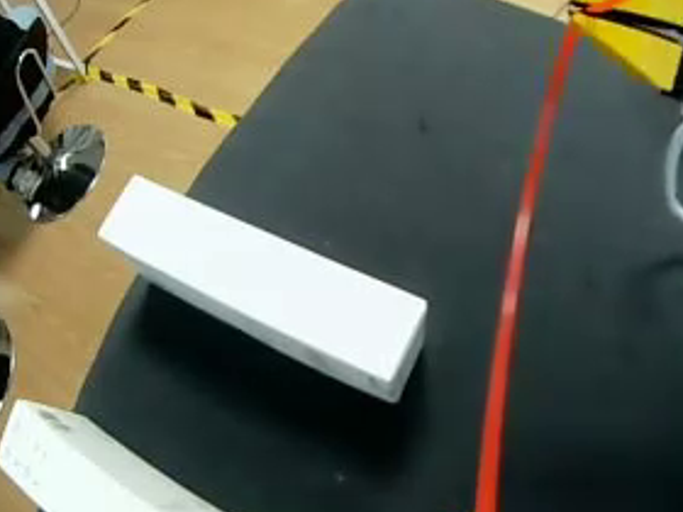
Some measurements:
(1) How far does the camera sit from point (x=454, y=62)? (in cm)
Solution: Looks like 58.0 cm.
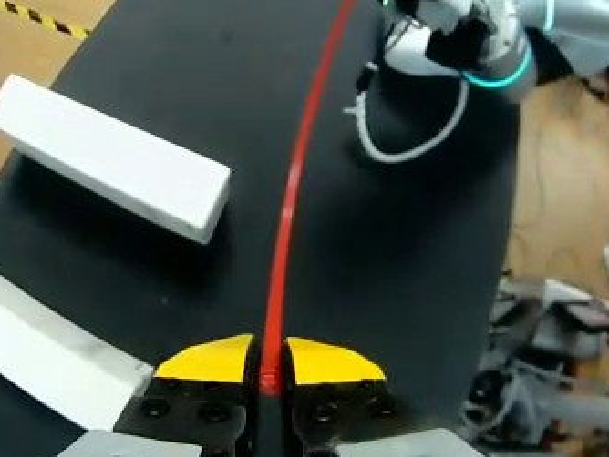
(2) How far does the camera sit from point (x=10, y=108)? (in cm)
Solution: Looks like 30.1 cm.
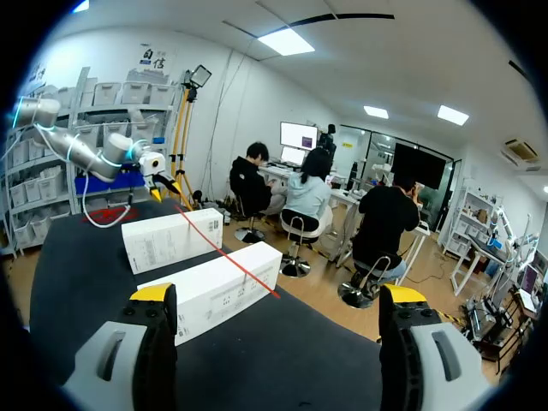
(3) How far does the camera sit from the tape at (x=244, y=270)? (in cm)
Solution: Looks like 28.3 cm.
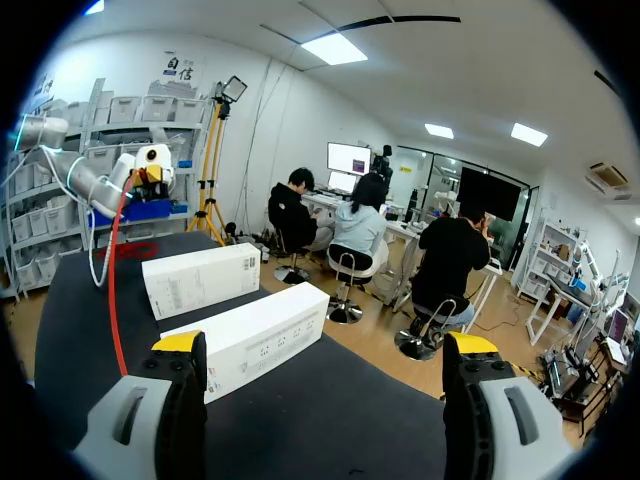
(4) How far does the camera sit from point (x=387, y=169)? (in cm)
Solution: Looks like 304.6 cm.
